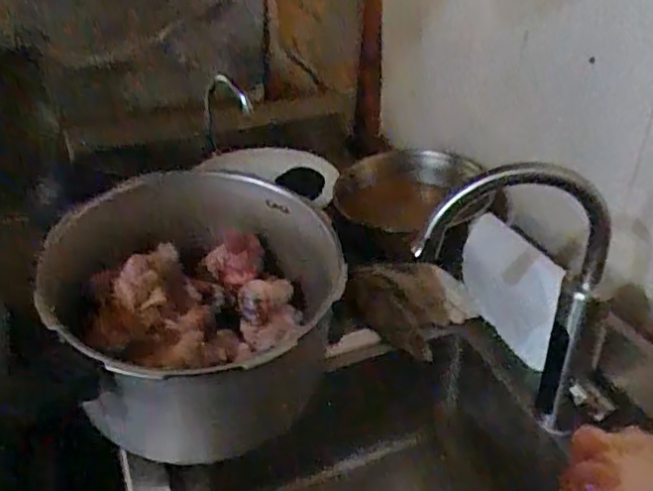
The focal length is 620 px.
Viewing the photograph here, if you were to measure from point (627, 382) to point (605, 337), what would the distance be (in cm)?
6.6

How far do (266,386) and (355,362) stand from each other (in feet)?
1.094

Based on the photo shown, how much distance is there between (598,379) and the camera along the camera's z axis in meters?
0.718

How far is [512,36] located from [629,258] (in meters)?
0.399

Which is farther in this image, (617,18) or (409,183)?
(409,183)

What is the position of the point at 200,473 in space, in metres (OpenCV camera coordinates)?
(-0.149, 0.270, 0.734)

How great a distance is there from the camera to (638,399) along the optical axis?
2.337 ft

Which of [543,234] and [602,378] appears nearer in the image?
[602,378]

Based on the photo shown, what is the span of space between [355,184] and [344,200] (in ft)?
0.180

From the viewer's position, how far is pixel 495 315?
35.84 inches

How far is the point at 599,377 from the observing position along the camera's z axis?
715 millimetres

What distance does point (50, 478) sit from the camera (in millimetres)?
832

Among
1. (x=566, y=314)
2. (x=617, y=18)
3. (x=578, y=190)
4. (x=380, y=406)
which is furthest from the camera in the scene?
(x=380, y=406)

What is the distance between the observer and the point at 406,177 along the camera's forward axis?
1181 mm

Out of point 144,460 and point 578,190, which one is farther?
point 144,460

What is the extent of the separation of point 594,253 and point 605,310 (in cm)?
7.9

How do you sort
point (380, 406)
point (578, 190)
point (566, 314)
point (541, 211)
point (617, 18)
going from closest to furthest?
point (578, 190) < point (566, 314) < point (617, 18) < point (380, 406) < point (541, 211)

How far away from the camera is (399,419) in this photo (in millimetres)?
978

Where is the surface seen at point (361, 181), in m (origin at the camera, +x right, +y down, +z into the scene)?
(0.067, -0.123, 1.186)

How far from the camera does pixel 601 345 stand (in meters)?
0.697

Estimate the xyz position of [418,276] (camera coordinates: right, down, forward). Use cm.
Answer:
(14.4, 4.8, 96.5)

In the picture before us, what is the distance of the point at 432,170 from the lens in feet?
3.858

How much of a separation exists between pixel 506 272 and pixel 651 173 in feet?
0.766
